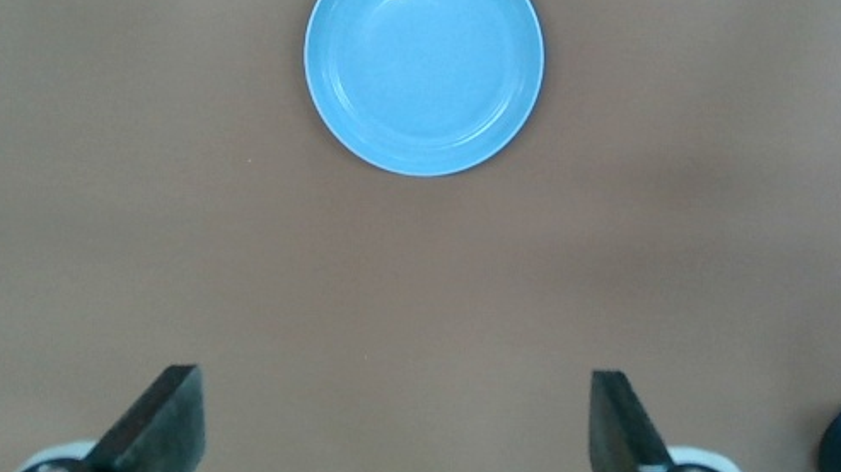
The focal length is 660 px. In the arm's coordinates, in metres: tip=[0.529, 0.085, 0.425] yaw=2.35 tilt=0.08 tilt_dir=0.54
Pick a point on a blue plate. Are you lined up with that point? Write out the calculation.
Blue plate: pixel (425, 45)
Going straight down, the gripper lands at: (438, 119)
Gap right in the image: about -0.010 m
Gap up in the image: about 0.064 m
Image right, in the arm's axes = (cos(yaw), sin(yaw)) = (cos(2.35), sin(2.35)) = (-0.703, 0.711)
Image up, in the arm's axes = (-sin(yaw), cos(yaw)) = (-0.711, -0.703)
Move = gap right * image right + gap up * image up = -0.010 * (-0.703, 0.711) + 0.064 * (-0.711, -0.703) = (-0.038, -0.052) m
Goal = tip + move = (0.529, 0.085) + (-0.038, -0.052) = (0.491, 0.033) m
Length of the move = sqrt((-0.038)^2 + (-0.052)^2) = 0.064 m
Lined up (within 0.02 m)? 0.064 >= 0.02, so no
